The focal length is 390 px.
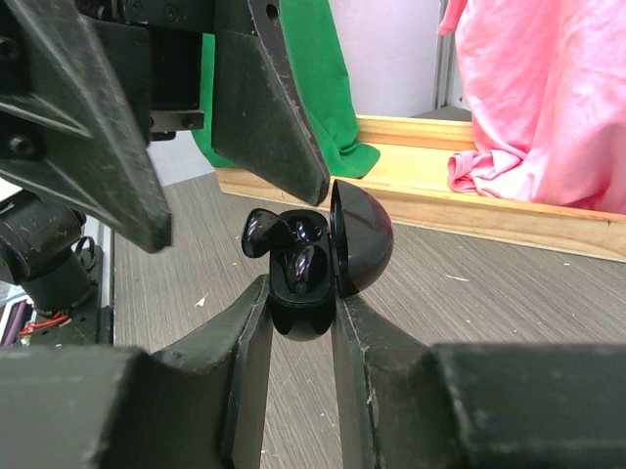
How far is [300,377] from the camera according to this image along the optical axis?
1.154ft

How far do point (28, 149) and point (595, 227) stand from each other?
1.597 ft

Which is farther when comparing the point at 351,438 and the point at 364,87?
the point at 364,87

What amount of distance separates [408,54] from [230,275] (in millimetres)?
609

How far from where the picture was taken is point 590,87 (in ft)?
1.172

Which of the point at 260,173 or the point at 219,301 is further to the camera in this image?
the point at 219,301

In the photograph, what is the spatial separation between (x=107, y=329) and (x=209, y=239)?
0.175 metres

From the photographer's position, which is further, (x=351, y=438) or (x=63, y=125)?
(x=63, y=125)

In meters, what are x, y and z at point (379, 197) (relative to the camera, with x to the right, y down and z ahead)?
(0.094, -0.054, 0.505)

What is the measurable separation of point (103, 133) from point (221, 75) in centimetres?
8.3

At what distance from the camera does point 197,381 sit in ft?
0.167

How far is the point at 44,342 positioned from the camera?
40.8 cm

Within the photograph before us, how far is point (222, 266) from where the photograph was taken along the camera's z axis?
490 mm

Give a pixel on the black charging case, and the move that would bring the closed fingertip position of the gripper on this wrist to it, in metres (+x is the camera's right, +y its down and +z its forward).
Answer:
[305,311], offset (0.002, 0.003, -0.037)

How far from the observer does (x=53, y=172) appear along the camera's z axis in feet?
0.403

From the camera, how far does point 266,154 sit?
158 mm

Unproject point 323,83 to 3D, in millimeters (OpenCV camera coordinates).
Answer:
(26, -256, 631)

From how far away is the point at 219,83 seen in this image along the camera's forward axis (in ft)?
0.553
